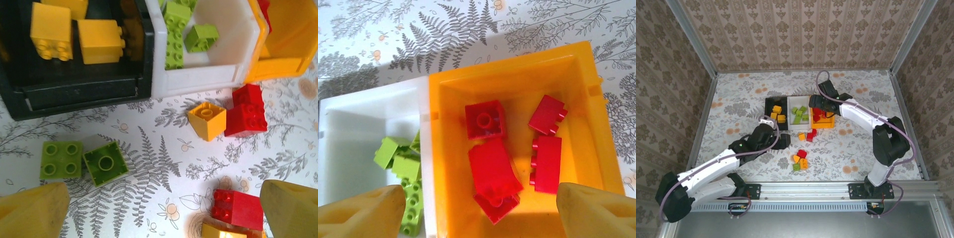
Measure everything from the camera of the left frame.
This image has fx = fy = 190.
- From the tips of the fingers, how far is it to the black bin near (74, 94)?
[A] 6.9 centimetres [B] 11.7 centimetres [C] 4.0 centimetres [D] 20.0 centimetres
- [B] 11.7 centimetres
